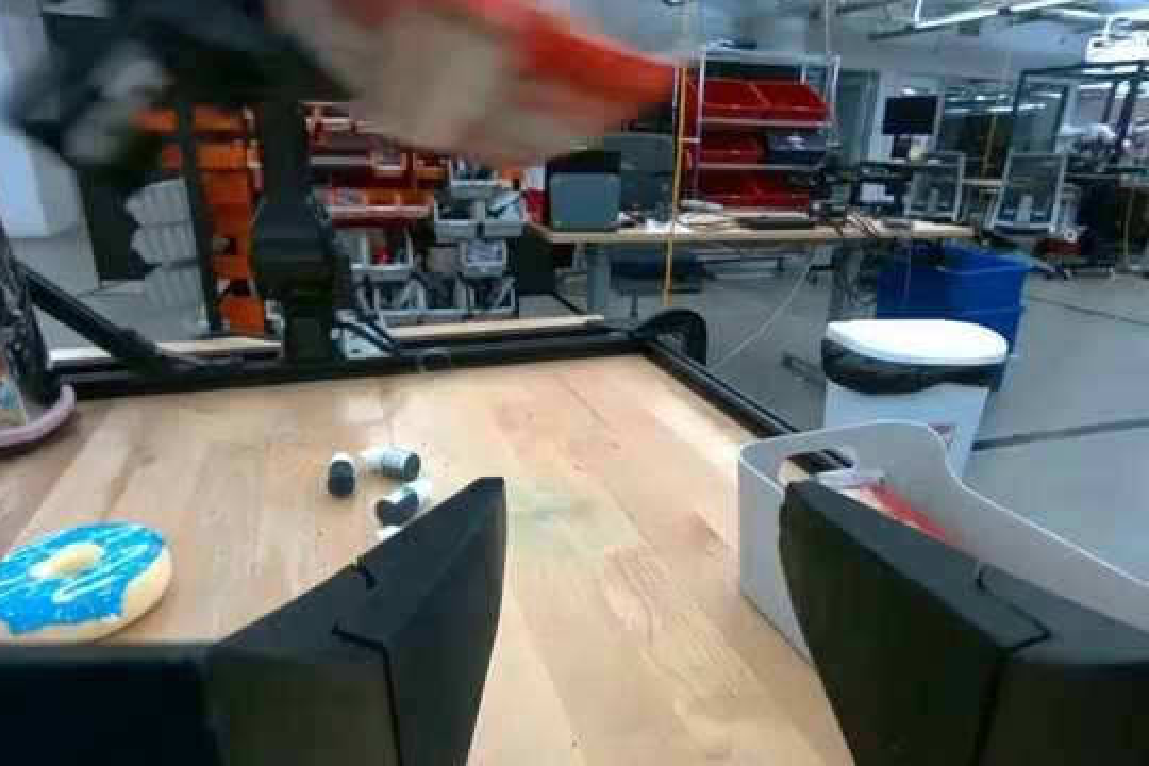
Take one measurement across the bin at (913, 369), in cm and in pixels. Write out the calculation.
Actual size ≈ 42.3 cm
Edges: (822, 348), (984, 405)
Size in pixels = √((984 − 822)² + (405 − 348)²) = 172 px
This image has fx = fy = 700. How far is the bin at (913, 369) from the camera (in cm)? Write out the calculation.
Depth = focal length × actual size / size in pixels = 700 × 42.3 / 172 = 172.2 cm
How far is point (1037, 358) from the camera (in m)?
3.36
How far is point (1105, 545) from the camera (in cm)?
186.3
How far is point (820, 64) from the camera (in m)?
4.69
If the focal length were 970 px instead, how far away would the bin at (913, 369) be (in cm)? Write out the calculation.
Depth = focal length × actual size / size in pixels = 970 × 42.3 / 172 = 238.6 cm
